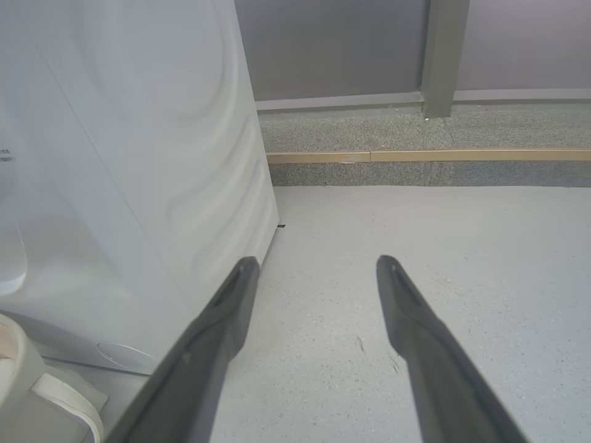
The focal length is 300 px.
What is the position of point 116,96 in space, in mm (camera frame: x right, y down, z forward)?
(-176, -123, 305)

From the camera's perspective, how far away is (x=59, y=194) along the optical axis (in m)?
0.263

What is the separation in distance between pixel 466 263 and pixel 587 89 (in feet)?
2.799

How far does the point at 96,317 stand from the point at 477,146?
93.8 cm

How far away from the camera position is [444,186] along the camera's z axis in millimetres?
874

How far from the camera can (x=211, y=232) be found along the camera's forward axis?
48.9 centimetres

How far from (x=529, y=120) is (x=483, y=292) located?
65.3cm

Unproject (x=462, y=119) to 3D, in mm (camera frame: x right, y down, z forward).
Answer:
(542, -335, 938)

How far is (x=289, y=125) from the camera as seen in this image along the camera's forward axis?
1.042 metres

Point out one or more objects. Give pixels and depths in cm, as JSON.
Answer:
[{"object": "tan strip", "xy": [480, 156], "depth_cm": 80.1}, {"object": "grey panelled wall", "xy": [542, 43], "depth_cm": 85.8}, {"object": "white boxy washing machine", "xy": [111, 184], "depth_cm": 30.8}]

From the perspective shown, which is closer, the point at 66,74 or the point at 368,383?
the point at 66,74

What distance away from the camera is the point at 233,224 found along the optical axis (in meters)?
0.559

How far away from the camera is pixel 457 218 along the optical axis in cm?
76.0

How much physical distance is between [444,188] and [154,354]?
0.823 meters

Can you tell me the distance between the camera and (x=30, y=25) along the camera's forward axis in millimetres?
227

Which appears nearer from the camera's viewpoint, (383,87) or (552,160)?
(552,160)

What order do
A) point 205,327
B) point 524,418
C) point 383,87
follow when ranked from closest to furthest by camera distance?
point 205,327 < point 524,418 < point 383,87

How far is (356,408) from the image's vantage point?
18.22 inches
